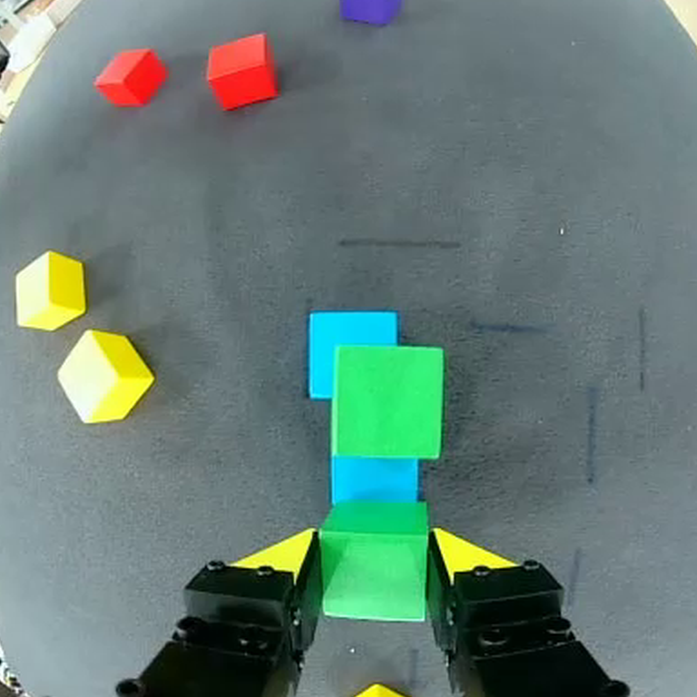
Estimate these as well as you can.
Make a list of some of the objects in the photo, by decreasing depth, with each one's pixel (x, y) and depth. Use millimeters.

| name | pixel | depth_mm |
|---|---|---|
| blue cube | [374, 480] | 131 |
| blue cube | [327, 331] | 130 |
| yellow cube | [104, 376] | 126 |

